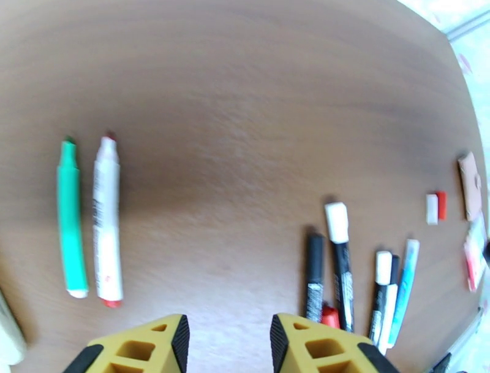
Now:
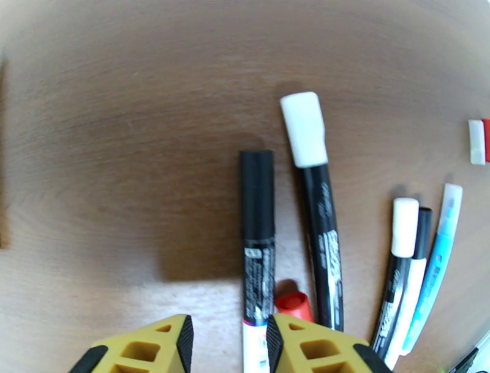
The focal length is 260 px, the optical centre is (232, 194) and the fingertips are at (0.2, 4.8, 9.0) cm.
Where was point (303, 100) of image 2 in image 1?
[338, 209]
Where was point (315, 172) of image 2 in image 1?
[342, 244]
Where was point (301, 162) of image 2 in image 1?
[334, 240]
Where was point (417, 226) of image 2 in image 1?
[391, 267]
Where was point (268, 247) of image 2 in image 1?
[321, 282]
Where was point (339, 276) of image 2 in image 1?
[352, 297]
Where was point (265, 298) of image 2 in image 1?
[319, 310]
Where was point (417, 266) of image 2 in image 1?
[392, 289]
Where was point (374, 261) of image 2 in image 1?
[366, 288]
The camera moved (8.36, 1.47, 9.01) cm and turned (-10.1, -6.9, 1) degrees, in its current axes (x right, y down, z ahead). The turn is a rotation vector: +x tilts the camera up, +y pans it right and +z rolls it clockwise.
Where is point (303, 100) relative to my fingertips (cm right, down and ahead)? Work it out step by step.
In image 1: (338, 209)
Lens distortion: too large to triangulate
Depth ≈ 10.3 cm
Right of the camera ≈ 3.1 cm
Down from the camera ≈ -4.0 cm
From the fingertips = (right, down, depth) - fingertips = (3.1, -4.0, 10.3) - (0.2, 4.8, 9.0) = (2.9, -8.8, 1.3) cm
Between the fingers? no
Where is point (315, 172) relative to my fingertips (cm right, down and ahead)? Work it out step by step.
In image 1: (342, 244)
Lens distortion: too large to triangulate
Depth ≈ 10.7 cm
Right of the camera = (x - centre x) · depth / focal length = (315 - 232) · 10.7 / 260 = 3.4 cm
Down from the camera = (y - centre y) · depth / focal length = (172 - 194) · 10.7 / 260 = -0.9 cm
From the fingertips = (right, down, depth) - fingertips = (3.4, -0.9, 10.7) - (0.2, 4.8, 9.0) = (3.2, -5.7, 1.7) cm
Between the fingers? no
